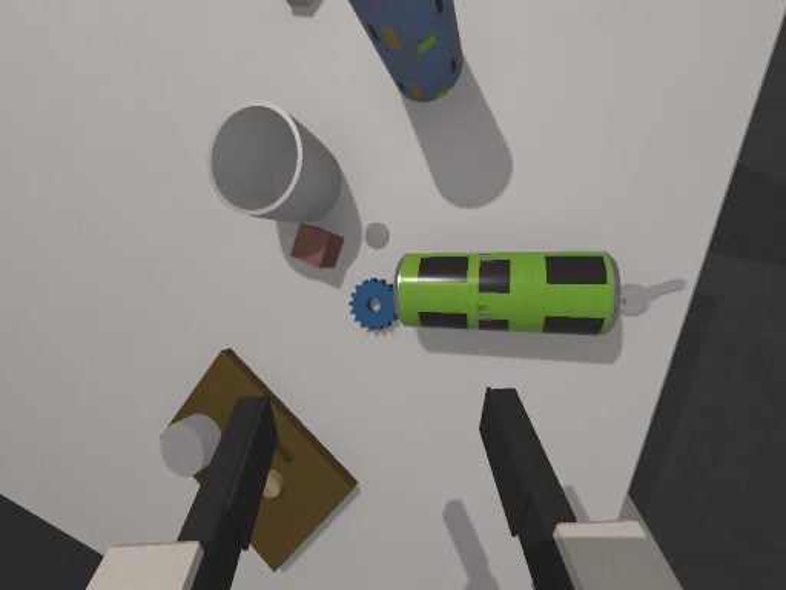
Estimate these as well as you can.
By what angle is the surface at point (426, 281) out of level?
15°

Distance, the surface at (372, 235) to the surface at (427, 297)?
9 cm

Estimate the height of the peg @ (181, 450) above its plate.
2 cm

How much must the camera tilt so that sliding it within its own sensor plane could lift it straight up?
73°

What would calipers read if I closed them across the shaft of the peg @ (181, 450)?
5 cm

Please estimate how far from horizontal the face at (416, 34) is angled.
90°

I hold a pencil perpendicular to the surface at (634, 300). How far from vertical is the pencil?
1°

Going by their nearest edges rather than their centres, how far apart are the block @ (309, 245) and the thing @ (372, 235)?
2 cm

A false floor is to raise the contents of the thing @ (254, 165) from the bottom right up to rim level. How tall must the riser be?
7 cm

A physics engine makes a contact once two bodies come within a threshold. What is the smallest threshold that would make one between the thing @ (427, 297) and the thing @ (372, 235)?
3 cm

